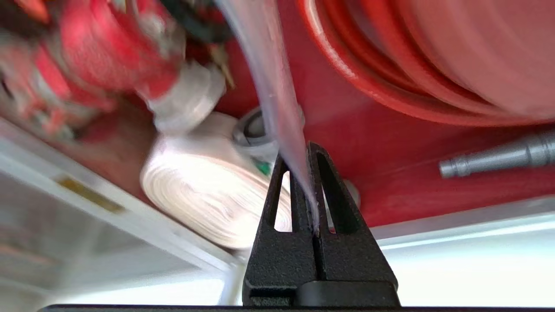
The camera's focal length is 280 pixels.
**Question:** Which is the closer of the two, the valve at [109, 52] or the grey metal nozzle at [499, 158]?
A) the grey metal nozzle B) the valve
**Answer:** B

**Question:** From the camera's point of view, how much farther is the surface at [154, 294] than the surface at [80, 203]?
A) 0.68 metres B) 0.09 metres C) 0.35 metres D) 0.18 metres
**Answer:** C

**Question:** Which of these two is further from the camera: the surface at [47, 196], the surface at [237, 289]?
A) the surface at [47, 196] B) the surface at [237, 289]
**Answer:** B

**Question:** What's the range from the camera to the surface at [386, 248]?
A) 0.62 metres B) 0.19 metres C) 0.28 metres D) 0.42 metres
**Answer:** D

